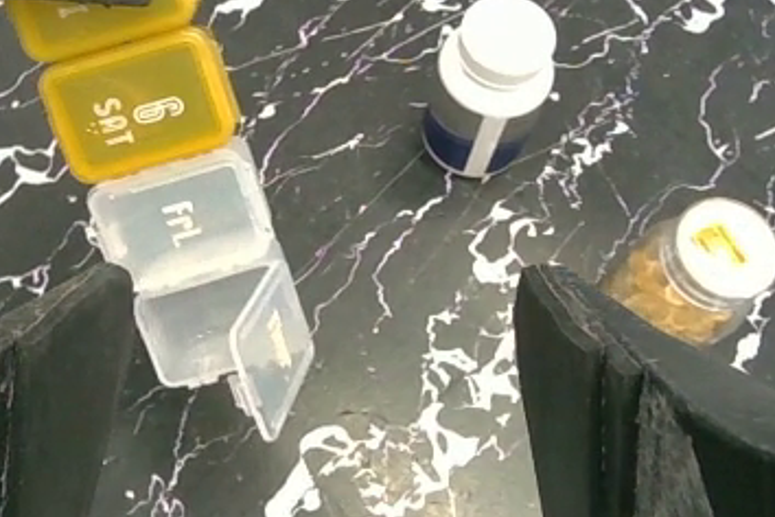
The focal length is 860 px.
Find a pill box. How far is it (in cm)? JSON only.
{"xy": [132, 108], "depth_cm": 19.6}
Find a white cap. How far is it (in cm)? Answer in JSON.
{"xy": [725, 242], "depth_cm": 30.8}
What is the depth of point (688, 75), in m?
0.454
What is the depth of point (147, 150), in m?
0.200
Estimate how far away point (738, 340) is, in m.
0.391
